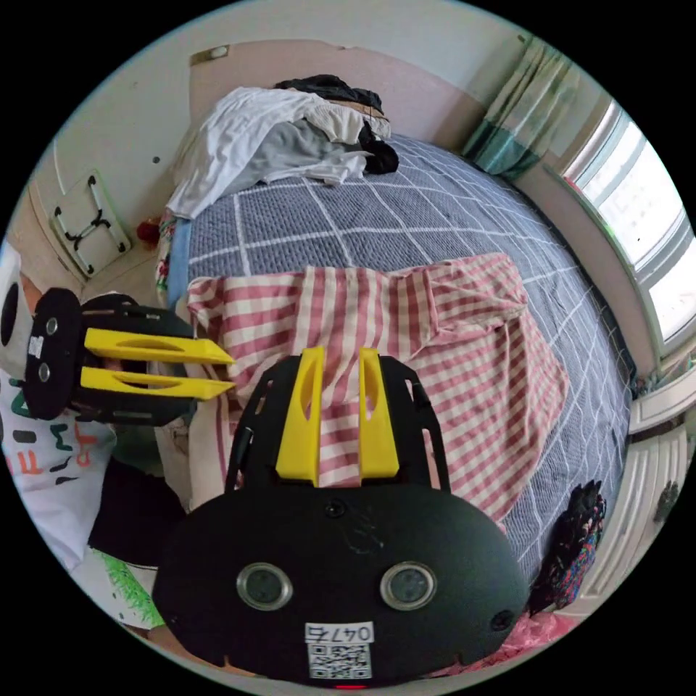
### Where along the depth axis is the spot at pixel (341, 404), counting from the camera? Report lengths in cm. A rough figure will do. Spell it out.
Twenty centimetres.

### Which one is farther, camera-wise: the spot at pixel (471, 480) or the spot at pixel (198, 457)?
The spot at pixel (471, 480).

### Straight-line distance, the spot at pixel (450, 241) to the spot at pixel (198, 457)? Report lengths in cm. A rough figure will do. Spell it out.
Fifty-four centimetres.

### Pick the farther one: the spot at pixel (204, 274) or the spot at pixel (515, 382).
The spot at pixel (515, 382).

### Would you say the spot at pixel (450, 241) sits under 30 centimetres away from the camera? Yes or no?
No.

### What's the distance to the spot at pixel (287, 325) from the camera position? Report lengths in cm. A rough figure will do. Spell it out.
Twenty centimetres.

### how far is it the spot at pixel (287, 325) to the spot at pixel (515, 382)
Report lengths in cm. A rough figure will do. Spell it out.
Thirty-six centimetres.

